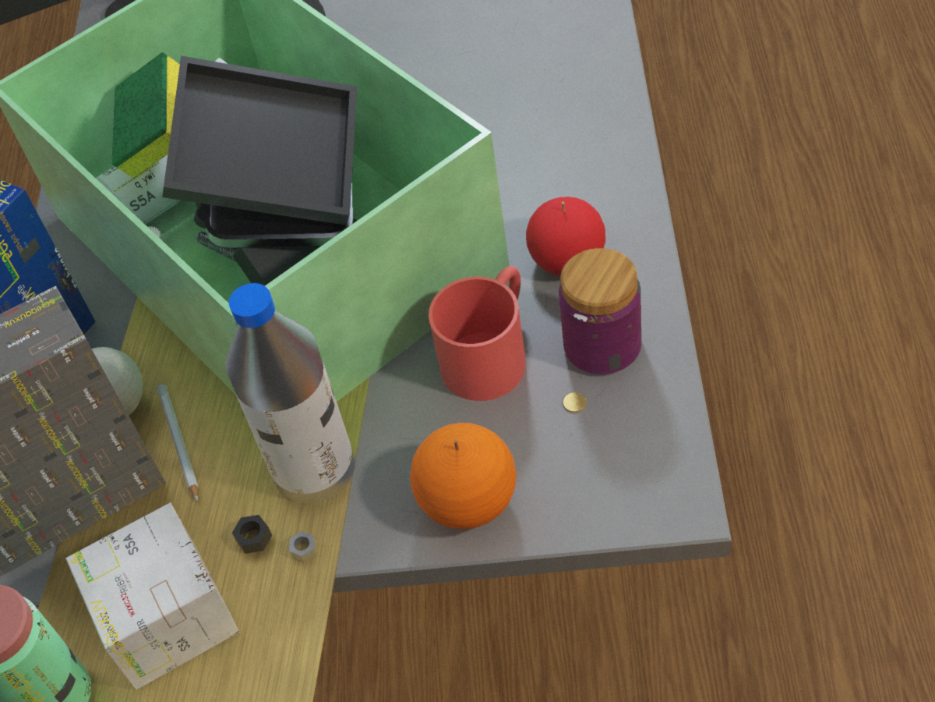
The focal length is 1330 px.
Please give distance of the mug at (479, 322) from the bottle at (287, 399).
=> 24.0 cm
Out of the bottle at (287, 399) and the mug at (479, 322), which one is the farther away?
=> the mug
Based on this photo, what's the distance between the spot at pixel (11, 139) and the spot at pixel (506, 85)?
=> 149.2 cm
Do you think the spot at pixel (719, 249) or the nut at (248, 526) is closer to the camera?
=> the nut at (248, 526)
What's the camera depth reading for the spot at pixel (513, 321)?
=> 107.5 cm
